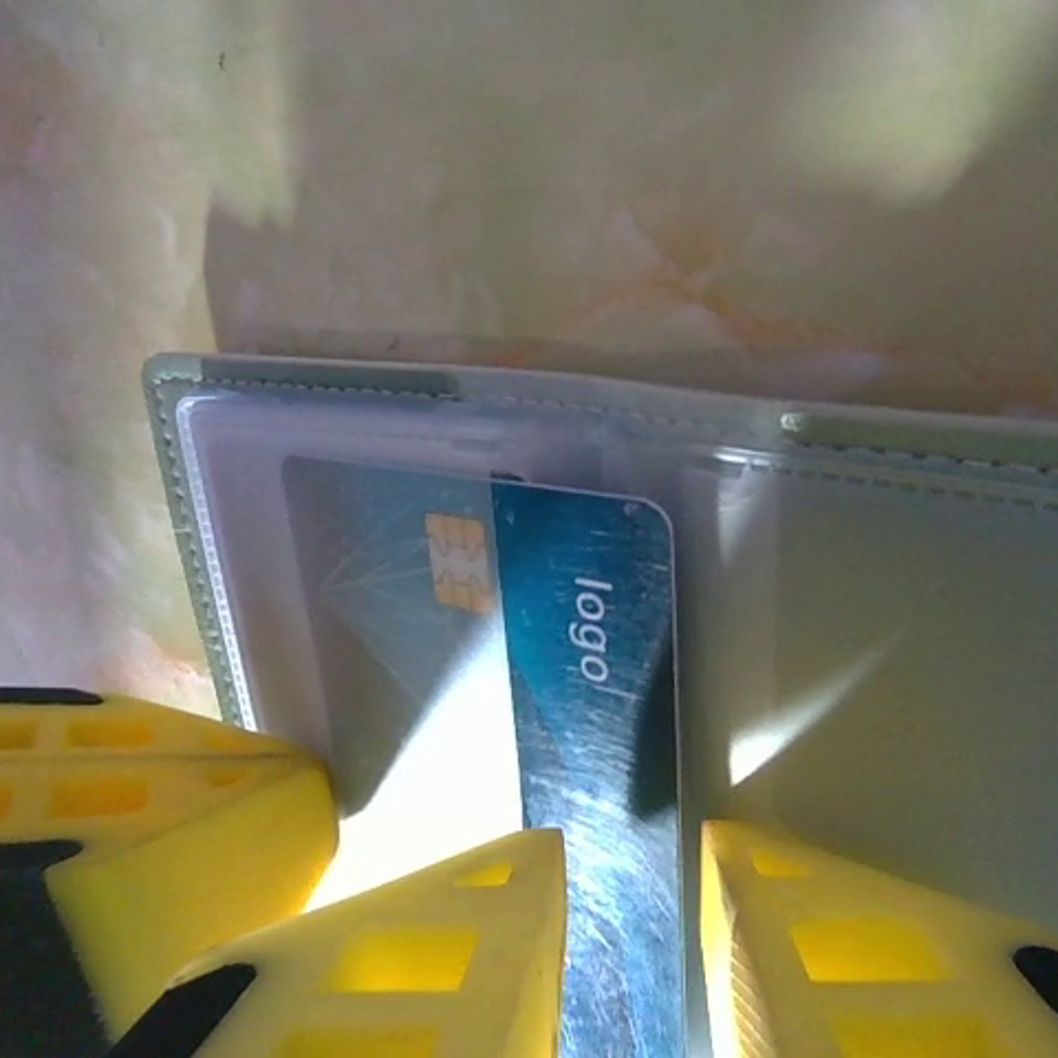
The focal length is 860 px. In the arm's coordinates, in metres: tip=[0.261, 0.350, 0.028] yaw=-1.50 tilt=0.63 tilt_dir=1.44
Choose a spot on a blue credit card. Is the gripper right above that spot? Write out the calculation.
Blue credit card: pixel (576, 640)
Where the gripper would land: (640, 859)
Offset right in the picture ≈ -0.006 m
Offset up in the picture ≈ 0.026 m
Picture right, in the arm's axes = (cos(yaw), sin(yaw)) = (cos(-1.50), sin(-1.50)) = (0.071, -0.997)
Picture up, in the arm's axes = (-sin(yaw), cos(yaw)) = (0.997, 0.071)
Move = offset right × picture right + offset up × picture up = -0.006 × (0.071, -0.997) + 0.026 × (0.997, 0.071) = (0.025, 0.008) m
New position = tip + move = (0.261, 0.350) + (0.025, 0.008) = (0.286, 0.358) m
Length of the move = √(0.025² + 0.008²) = 0.026 m
Lined up (within 0.02 m)? 0.026 ≥ 0.02, so no
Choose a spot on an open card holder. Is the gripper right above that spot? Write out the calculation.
Open card holder: pixel (1008, 662)
Where the gripper would land: (640, 859)
Offset right in the picture ≈ 0.033 m
Offset up in the picture ≈ 0.031 m
Picture right, in the arm's axes = (cos(yaw), sin(yaw)) = (cos(-1.50), sin(-1.50)) = (0.071, -0.997)
Picture up, in the arm's axes = (-sin(yaw), cos(yaw)) = (0.997, 0.071)
Move = offset right × picture right + offset up × picture up = 0.033 × (0.071, -0.997) + 0.031 × (0.997, 0.071) = (0.033, -0.031) m
New position = tip + move = (0.261, 0.350) + (0.033, -0.031) = (0.294, 0.319) m
Length of the move = √(0.033² + (-0.031)²) = 0.045 m
Lined up (within 0.02 m)? 0.045 ≥ 0.02, so no
